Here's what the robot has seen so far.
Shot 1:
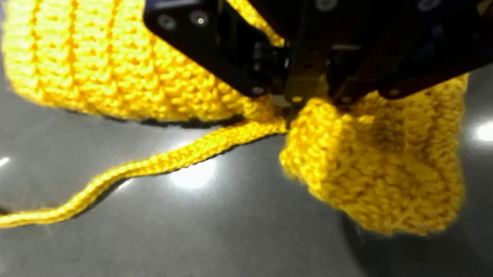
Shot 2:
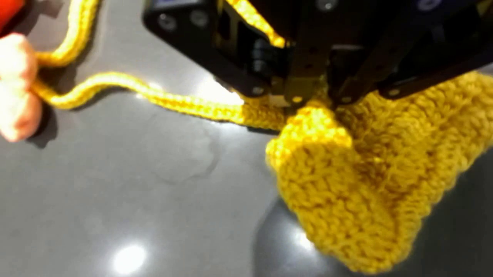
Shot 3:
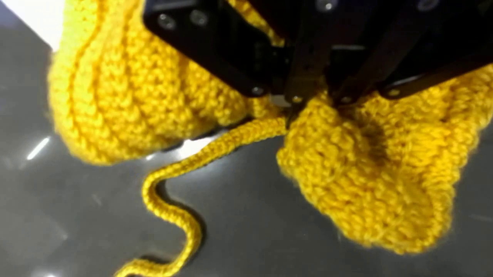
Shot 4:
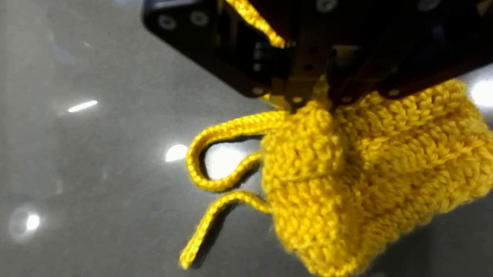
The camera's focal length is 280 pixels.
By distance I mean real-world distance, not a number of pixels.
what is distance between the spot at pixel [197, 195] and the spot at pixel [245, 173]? about 3.6 centimeters
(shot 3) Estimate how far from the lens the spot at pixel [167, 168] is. about 18.5 centimeters
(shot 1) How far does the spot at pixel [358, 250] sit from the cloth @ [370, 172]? about 7.1 centimeters
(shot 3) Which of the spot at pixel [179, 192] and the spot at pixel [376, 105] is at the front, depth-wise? the spot at pixel [376, 105]
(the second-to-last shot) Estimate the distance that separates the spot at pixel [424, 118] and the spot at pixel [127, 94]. about 13.8 centimeters
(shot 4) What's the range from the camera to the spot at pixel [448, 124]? about 13.1 centimeters
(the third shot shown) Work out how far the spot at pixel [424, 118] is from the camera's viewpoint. about 13.2 centimeters
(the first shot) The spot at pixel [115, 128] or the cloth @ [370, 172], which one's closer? the cloth @ [370, 172]
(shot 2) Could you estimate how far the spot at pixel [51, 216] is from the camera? about 18.0 centimeters
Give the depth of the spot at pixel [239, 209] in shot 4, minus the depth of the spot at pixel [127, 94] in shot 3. 4.8 centimeters
